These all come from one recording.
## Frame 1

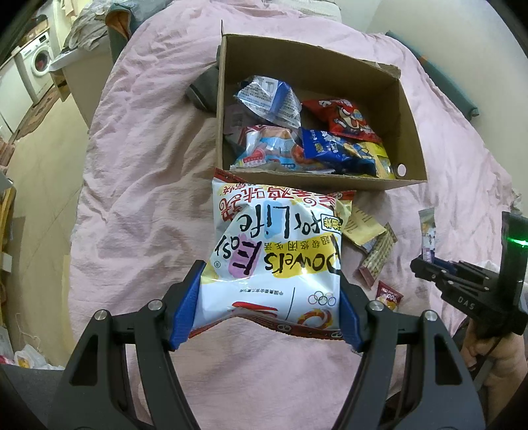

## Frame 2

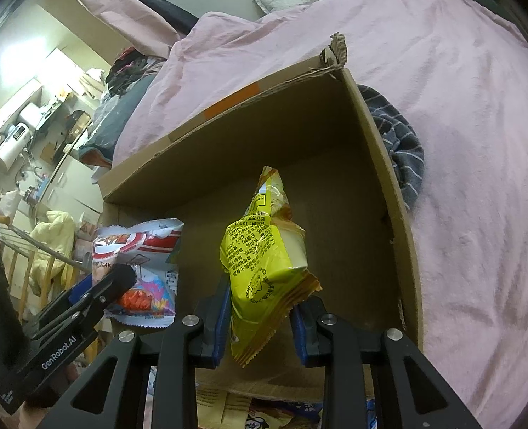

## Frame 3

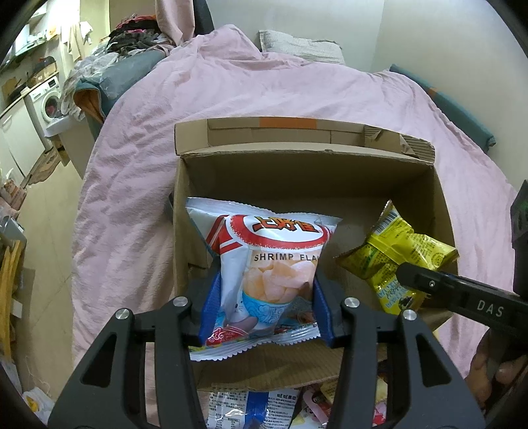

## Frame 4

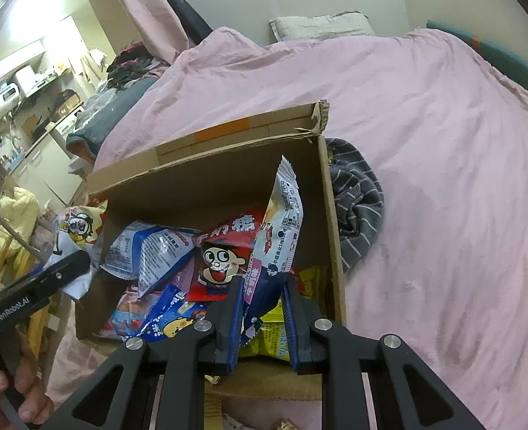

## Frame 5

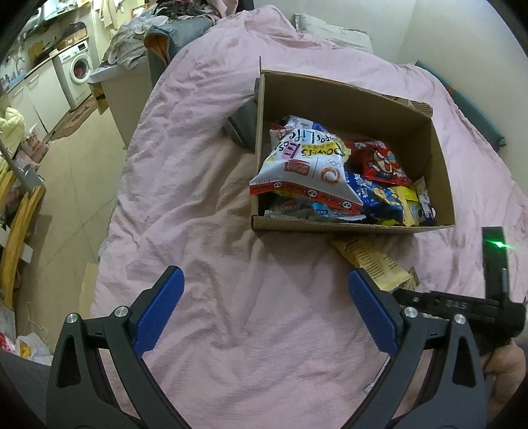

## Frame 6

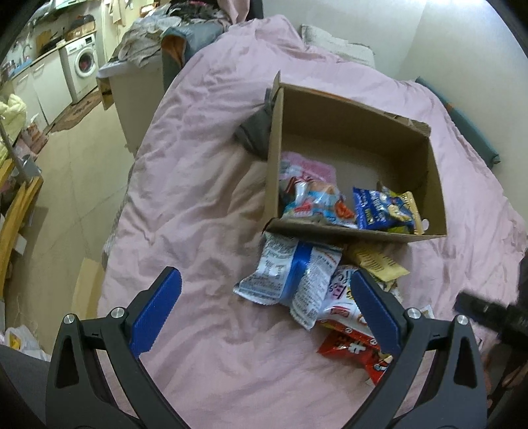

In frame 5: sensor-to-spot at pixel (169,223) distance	237 millimeters
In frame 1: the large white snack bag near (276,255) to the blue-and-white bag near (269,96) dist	200 millimeters
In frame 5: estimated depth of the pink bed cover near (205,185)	281 millimeters
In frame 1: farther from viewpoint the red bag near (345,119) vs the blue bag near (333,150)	The red bag
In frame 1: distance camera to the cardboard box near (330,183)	208 millimeters
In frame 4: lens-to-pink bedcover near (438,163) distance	261 millimeters
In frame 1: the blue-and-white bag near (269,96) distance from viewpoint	216 millimeters
